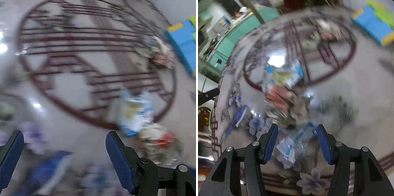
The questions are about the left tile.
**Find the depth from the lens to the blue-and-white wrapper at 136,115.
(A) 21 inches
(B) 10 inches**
(B)

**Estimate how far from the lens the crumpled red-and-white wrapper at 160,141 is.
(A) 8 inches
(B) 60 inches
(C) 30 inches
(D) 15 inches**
(A)

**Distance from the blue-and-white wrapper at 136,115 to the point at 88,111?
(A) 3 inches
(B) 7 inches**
(A)

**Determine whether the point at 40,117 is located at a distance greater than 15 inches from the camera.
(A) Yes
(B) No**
(B)

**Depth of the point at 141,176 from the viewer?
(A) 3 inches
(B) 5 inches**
(A)

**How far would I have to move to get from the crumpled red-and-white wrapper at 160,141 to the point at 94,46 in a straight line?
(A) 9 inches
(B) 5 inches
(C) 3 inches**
(A)

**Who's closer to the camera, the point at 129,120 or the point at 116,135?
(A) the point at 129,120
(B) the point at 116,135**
(B)

